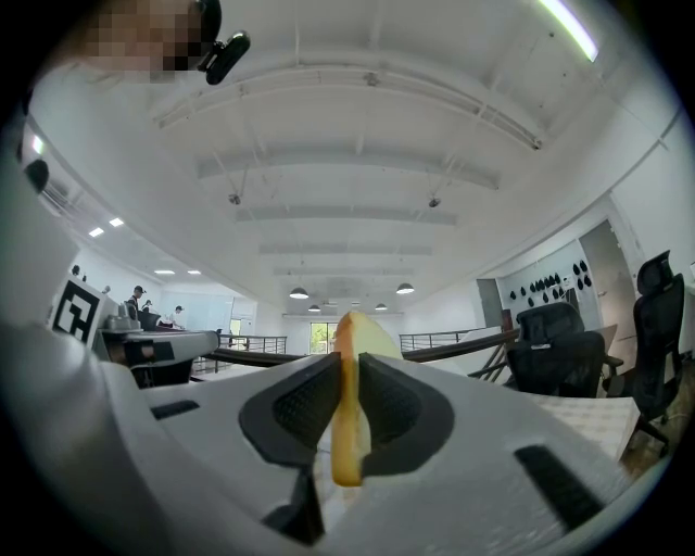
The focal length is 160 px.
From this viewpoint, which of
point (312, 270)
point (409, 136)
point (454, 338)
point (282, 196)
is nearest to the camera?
point (409, 136)

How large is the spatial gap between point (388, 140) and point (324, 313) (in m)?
6.81

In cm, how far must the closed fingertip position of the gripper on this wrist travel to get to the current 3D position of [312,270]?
557.2

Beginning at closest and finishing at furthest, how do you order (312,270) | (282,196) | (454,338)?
1. (282,196)
2. (454,338)
3. (312,270)

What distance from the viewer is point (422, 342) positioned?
5628mm

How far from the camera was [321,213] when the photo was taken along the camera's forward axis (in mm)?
3415

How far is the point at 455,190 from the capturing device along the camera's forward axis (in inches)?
108.87

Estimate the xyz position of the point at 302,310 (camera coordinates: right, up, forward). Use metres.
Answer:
(-2.164, -1.675, 7.261)

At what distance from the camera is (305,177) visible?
8.554 feet

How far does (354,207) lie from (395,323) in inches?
233.05

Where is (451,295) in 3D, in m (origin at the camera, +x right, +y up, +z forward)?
(3.128, -0.688, 4.549)

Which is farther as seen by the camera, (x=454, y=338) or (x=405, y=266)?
(x=405, y=266)

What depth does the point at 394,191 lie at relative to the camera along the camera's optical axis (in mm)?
2948

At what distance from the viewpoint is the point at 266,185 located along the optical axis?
261.4 centimetres

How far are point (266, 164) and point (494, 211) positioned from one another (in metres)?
4.50

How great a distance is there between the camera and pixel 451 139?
5.979 ft

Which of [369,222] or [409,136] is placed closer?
[409,136]

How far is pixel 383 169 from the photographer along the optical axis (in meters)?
2.44

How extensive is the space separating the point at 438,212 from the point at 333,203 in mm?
2392

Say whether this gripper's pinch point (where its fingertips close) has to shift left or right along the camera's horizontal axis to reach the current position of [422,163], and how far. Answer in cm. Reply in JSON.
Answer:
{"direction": "right", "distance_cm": 122.9}

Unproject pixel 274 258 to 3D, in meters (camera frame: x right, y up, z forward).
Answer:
(-2.371, 0.461, 4.874)

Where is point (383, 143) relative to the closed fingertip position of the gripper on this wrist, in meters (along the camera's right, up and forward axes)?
(0.518, 1.988, 1.933)

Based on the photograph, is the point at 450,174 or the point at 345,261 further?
the point at 345,261

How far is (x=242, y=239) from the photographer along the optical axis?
160.77 inches

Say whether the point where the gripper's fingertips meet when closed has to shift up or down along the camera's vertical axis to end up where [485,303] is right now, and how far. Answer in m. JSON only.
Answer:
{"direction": "down", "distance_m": 0.733}

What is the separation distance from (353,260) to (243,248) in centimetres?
336.6

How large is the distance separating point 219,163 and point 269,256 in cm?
312.1
